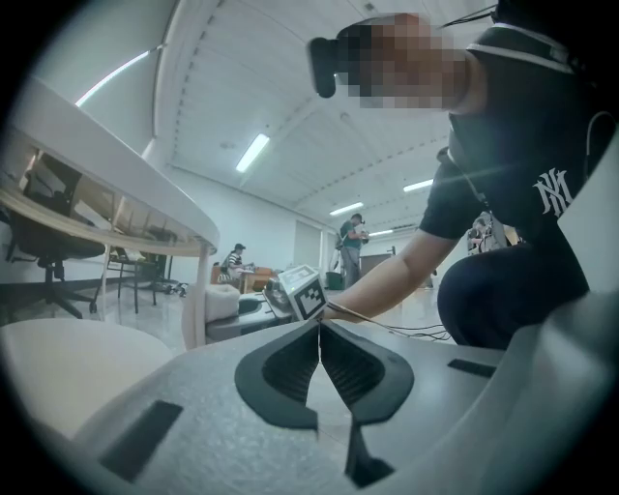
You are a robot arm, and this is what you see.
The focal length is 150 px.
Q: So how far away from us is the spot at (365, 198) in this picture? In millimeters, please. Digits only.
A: 4448
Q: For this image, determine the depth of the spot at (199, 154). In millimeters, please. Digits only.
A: 2546
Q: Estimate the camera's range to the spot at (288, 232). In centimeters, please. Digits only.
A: 495.4
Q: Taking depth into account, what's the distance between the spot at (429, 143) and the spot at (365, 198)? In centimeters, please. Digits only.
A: 251.0
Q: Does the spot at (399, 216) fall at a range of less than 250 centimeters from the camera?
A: no
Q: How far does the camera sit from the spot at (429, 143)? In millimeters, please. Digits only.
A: 2078
